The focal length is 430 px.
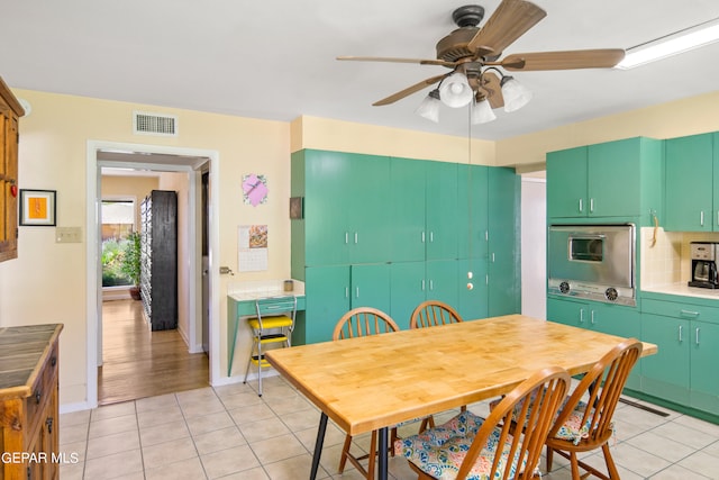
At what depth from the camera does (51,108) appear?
10.7 ft

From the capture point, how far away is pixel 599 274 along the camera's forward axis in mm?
3709

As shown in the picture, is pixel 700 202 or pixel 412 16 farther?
pixel 700 202

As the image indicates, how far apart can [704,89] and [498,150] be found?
2110mm

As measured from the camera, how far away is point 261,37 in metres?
2.34

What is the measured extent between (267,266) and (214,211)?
711 mm

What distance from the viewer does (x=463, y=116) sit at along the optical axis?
3.96 meters

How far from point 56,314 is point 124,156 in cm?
177

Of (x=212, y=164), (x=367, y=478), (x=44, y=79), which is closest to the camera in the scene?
(x=367, y=478)

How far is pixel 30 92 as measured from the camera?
3.19 meters

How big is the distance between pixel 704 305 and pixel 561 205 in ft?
4.50

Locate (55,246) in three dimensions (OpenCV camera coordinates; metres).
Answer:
(-2.33, 0.05, 3.29)

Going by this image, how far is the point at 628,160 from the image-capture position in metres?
3.52

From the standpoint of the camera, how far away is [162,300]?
19.8ft

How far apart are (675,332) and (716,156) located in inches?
53.7

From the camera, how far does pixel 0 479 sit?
1.32 meters

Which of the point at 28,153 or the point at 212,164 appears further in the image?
the point at 212,164

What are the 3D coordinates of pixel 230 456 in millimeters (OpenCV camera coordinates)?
(-790, 1331, 2631)

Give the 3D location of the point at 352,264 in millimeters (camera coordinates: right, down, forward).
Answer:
(-69, 235, 4070)

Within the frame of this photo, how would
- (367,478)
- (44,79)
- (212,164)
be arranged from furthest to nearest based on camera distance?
1. (212,164)
2. (44,79)
3. (367,478)

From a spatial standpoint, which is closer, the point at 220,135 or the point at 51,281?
the point at 51,281

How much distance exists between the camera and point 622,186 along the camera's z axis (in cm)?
356

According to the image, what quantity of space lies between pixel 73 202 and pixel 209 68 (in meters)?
1.60
